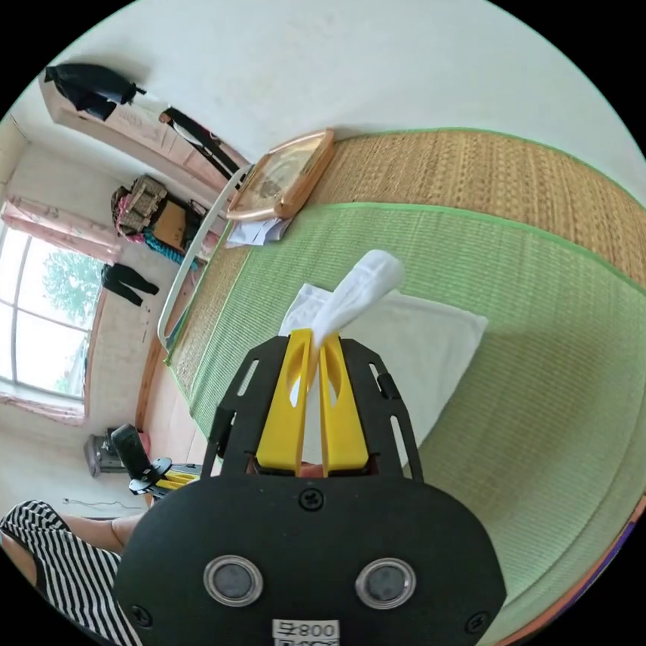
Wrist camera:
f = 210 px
Going by depth from the camera, is the spot at pixel (433,373) the nearer one relative to the spot at pixel (141,387)? (yes/no) -> Yes.
what is distance of the spot at pixel (260,275) to the camera
In mm, please. -> 556 millimeters.
How far from the camera would you say the spot at pixel (361,399) is? In mm, please. -> Roughly 78 millimeters.
